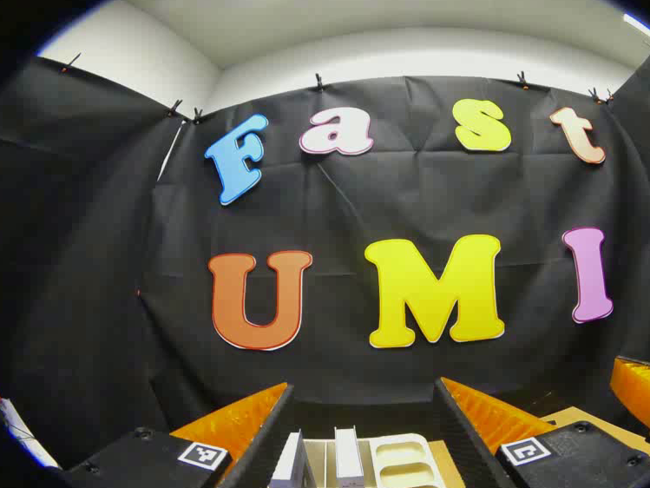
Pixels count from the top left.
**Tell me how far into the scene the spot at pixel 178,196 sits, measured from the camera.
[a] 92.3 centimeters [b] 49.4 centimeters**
[a] 92.3 centimeters

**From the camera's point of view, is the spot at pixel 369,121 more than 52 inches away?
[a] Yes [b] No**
[b] No

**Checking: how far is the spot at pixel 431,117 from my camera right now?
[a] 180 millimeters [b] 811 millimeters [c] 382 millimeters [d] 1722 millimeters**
[b] 811 millimeters

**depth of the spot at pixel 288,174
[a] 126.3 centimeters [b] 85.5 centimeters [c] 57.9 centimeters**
[b] 85.5 centimeters

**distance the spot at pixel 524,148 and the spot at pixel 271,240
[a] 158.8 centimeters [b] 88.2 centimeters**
[b] 88.2 centimeters

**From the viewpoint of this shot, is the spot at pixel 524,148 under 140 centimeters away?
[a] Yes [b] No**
[a] Yes

